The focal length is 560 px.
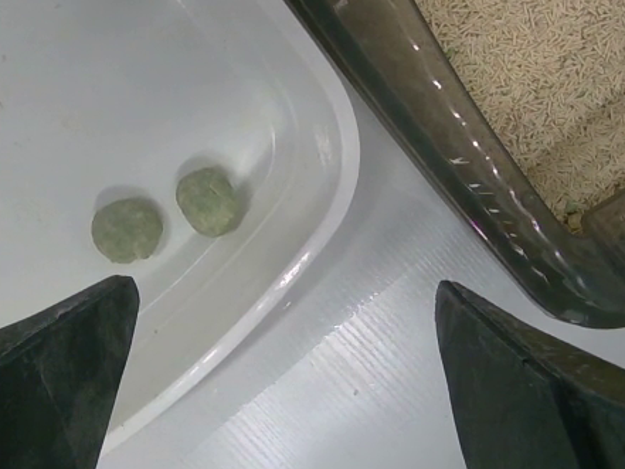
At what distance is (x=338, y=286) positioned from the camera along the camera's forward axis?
0.337 m

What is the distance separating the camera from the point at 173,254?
1.047 ft

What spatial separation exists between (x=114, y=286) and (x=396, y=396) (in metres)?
0.256

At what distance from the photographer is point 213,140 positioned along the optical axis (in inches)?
12.19

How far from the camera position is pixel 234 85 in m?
0.305

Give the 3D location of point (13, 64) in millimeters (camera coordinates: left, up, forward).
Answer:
(159, 90, 288)

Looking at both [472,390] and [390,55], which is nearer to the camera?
[472,390]

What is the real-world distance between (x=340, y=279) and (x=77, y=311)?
22.9cm

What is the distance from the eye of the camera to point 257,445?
350 mm

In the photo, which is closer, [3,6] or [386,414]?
[3,6]

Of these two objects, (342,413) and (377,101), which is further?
(342,413)

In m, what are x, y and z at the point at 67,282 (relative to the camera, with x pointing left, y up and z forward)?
(0.140, -0.027, 0.314)

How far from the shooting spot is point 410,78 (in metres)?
0.235

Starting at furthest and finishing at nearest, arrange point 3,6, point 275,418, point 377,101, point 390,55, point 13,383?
point 275,418
point 3,6
point 377,101
point 390,55
point 13,383

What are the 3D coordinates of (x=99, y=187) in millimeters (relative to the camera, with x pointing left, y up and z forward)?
(119, 26, 307)

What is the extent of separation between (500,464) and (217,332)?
17.6cm

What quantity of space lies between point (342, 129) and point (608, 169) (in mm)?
189

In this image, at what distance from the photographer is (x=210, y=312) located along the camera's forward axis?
0.973ft

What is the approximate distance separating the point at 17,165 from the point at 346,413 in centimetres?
24.3

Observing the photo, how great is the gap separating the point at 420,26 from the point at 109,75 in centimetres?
17.0

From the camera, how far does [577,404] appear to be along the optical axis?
3.09 inches

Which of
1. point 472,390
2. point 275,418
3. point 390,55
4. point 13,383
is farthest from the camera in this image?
point 275,418

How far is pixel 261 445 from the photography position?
1.149 ft
